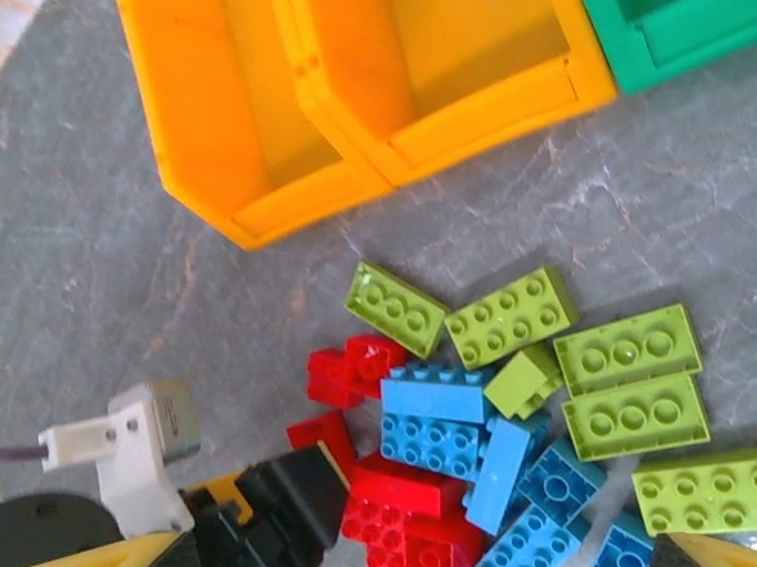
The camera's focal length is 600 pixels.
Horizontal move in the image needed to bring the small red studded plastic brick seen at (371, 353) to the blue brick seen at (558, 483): right.
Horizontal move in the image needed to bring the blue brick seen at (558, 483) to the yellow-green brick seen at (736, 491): right.
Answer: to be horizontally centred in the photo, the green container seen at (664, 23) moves left.
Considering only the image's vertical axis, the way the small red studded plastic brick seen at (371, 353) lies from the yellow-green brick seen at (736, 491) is up.
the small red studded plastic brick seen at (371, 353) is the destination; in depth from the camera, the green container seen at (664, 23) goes farther
